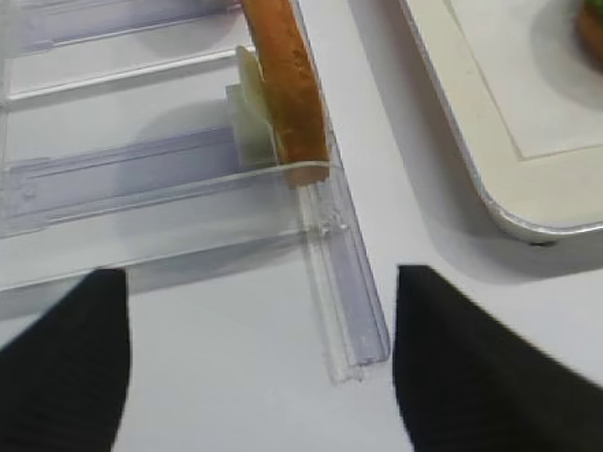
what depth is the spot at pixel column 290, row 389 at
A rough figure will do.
The camera is 30 cm from the spot at pixel column 290, row 389.
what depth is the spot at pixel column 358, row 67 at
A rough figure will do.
The camera is 38 cm from the spot at pixel column 358, row 67.
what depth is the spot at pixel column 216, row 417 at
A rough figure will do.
The camera is 30 cm from the spot at pixel column 216, row 417.
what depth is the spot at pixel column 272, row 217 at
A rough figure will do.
The camera is 34 cm from the spot at pixel column 272, row 217.
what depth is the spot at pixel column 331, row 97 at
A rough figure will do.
The camera is 37 cm from the spot at pixel column 331, row 97.
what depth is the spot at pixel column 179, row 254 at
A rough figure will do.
The camera is 33 cm from the spot at pixel column 179, row 254.
